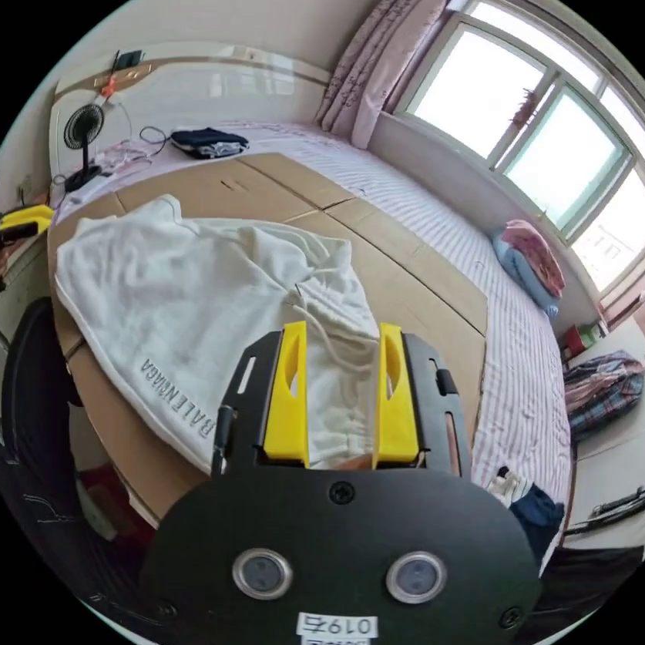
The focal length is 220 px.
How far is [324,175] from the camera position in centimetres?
118.0

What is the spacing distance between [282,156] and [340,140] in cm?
130.9

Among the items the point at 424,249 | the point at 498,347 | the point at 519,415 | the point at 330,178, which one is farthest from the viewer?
the point at 330,178

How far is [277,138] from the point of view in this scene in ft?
4.544

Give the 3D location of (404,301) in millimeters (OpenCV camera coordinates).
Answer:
(278, -71, 699)

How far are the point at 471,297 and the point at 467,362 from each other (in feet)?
1.391

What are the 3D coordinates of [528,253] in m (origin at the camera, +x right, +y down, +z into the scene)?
(1.765, -0.613, 1.305)

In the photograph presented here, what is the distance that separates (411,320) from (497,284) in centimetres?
110.1

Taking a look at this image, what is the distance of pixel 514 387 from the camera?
2.262 feet

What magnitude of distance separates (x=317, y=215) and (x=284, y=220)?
0.163 metres

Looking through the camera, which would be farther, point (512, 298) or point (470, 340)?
point (512, 298)

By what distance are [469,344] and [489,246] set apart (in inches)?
65.04

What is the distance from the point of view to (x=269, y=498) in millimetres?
43

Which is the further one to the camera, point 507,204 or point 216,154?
point 507,204

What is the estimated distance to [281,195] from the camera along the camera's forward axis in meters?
0.851

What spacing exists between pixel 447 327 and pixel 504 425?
0.435 m

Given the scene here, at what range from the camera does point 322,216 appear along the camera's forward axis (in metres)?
0.847

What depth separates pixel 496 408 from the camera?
1.947 feet

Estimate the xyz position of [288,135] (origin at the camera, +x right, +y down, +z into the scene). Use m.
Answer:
(-0.332, -1.656, 1.512)

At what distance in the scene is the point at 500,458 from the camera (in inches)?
18.74

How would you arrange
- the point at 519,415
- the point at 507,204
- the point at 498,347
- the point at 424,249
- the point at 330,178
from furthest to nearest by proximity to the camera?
the point at 507,204 → the point at 330,178 → the point at 424,249 → the point at 498,347 → the point at 519,415

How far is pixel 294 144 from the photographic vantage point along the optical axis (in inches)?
55.08

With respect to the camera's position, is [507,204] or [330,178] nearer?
[330,178]
